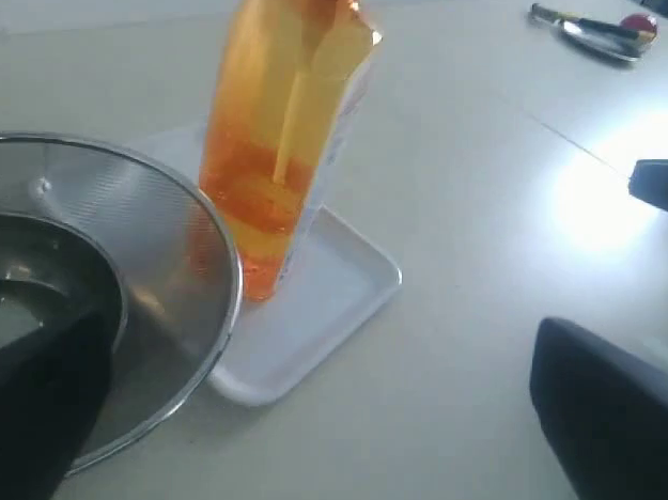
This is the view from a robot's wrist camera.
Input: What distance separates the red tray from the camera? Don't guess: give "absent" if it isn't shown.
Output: absent
Input: Any tray in view? Yes or no?
Output: yes
